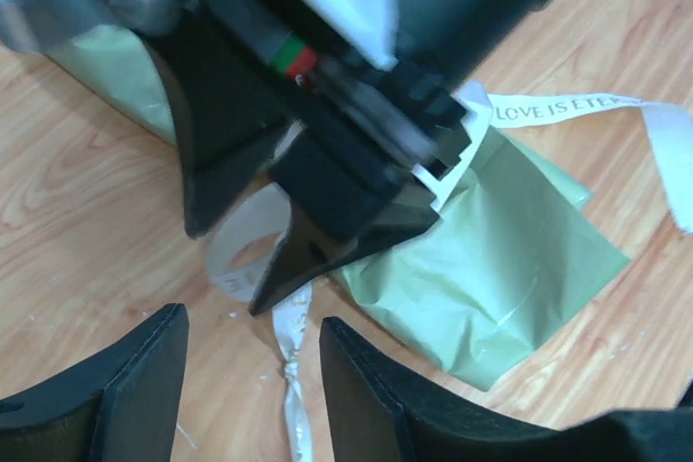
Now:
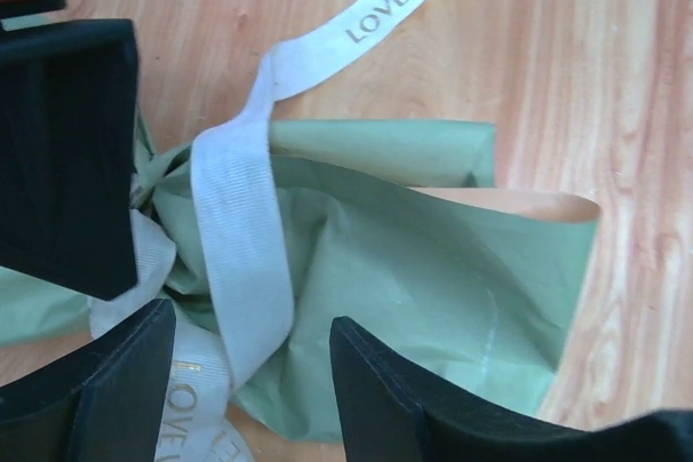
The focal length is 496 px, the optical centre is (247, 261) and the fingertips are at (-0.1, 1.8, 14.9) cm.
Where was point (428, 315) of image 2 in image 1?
[484, 278]
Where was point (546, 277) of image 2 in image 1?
[582, 280]
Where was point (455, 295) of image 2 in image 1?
[510, 275]
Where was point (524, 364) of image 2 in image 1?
[521, 337]
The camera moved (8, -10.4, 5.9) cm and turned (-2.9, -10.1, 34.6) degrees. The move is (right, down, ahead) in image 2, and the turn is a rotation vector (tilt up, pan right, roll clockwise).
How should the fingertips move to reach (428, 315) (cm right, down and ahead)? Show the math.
Same point in image 1: (484, 278)
Lens distortion: small
With the camera's turn undone = (484, 278) rotated by (2.9, 10.1, -34.6) degrees = (554, 74)
Disparity in y = 74 - 315 = -241 px
Pixels from centre = 74 - 261 = -187 px
Depth = (focal length × move down - pixels from centre × move ahead) / disparity = (496 × (-10.4) - (-187) × 5.9) / (-241) = (-5158.4 - (-1103.3)) / (-241) = -4055.1 / (-241) = 16.8 cm
Right of the camera = (x - centre x) × depth / focal length = (428 - 247) × 16.8 / 496 = 6.1 cm
Down from the camera = (y - centre y) × depth / focal length = (315 - 261) × 16.8 / 496 = 1.8 cm
Offset = (right, down, depth) - fingertips = (6.1, 1.8, 16.8) - (-0.1, 1.8, 14.9) = (6.2, 0.0, 1.9) cm
Is that point where the fingertips would close? no
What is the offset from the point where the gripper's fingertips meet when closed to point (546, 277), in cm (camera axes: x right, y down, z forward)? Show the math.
Same point in image 1: (582, 280)
Lens distortion: small
With the camera's turn undone = (582, 280) rotated by (2.9, 10.1, -34.6) degrees = (660, 5)
Disparity in y = 5 - 277 = -272 px
Pixels from centre = 5 - 261 = -256 px
Depth = (focal length × move down - pixels from centre × move ahead) / disparity = (496 × (-10.4) - (-256) × 5.9) / (-272) = (-5158.4 - (-1510.4)) / (-272) = -3648 / (-272) = 13.4 cm
Right of the camera = (x - centre x) × depth / focal length = (546 - 247) × 13.4 / 496 = 8.1 cm
Down from the camera = (y - centre y) × depth / focal length = (277 - 261) × 13.4 / 496 = 0.4 cm
Offset = (right, down, depth) - fingertips = (8.1, 0.4, 13.4) - (-0.1, 1.8, 14.9) = (8.2, -1.4, -1.5) cm
Is that point where the fingertips would close? no
